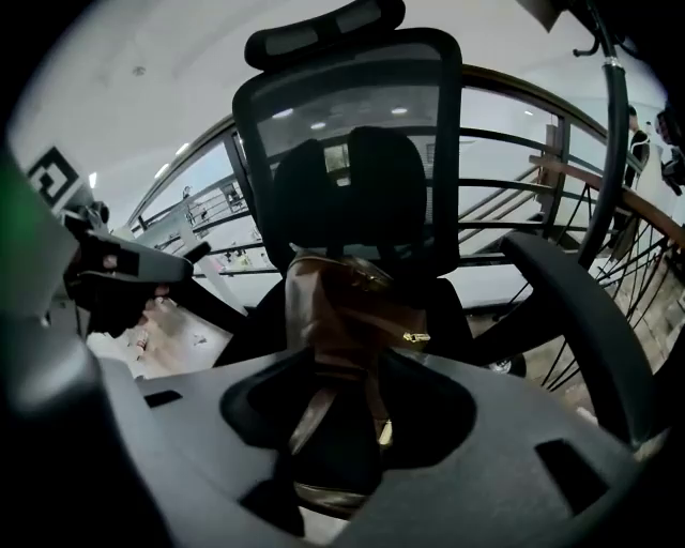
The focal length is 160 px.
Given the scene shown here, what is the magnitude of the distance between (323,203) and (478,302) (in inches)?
32.27

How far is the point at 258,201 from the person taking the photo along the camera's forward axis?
34.2 centimetres

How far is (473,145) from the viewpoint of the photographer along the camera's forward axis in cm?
39.1

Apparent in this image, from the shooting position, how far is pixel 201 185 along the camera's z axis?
24.43 inches

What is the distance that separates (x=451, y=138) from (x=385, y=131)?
0.367ft

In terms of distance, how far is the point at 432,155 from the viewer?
0.219 meters

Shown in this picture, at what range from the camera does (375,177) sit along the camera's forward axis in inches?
10.48

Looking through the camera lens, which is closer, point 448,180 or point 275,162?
point 448,180

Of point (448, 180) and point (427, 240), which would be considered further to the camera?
point (427, 240)

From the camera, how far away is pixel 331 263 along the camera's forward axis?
0.897 ft

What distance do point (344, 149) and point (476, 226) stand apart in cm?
60.4

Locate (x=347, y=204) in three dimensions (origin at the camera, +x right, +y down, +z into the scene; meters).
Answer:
(0.007, -0.127, 0.305)

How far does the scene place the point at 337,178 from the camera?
0.286 meters

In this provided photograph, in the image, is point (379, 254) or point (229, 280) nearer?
point (379, 254)

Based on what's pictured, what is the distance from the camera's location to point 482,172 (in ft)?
1.399

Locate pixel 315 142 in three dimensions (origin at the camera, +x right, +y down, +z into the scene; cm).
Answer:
(-5.6, -24.8, 26.6)

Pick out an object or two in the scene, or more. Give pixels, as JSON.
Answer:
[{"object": "brown bag", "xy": [352, 304]}]

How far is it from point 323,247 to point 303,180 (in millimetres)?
153
